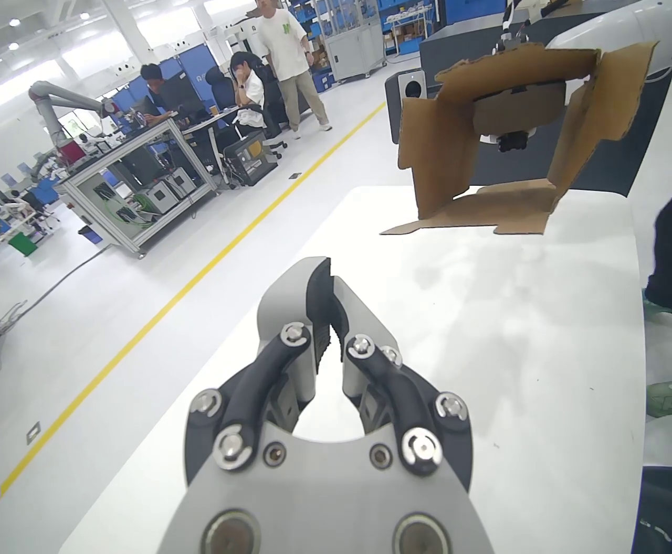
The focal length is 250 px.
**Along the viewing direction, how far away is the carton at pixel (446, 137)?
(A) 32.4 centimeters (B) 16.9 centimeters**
B

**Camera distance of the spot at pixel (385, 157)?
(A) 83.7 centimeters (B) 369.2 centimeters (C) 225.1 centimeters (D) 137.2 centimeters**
C

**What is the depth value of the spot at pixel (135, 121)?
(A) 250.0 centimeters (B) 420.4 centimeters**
A

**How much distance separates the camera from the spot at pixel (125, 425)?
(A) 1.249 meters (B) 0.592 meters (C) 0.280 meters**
A

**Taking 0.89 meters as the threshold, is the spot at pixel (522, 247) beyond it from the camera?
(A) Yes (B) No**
B

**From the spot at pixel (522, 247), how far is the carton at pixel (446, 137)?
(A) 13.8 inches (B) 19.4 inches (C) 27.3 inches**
A

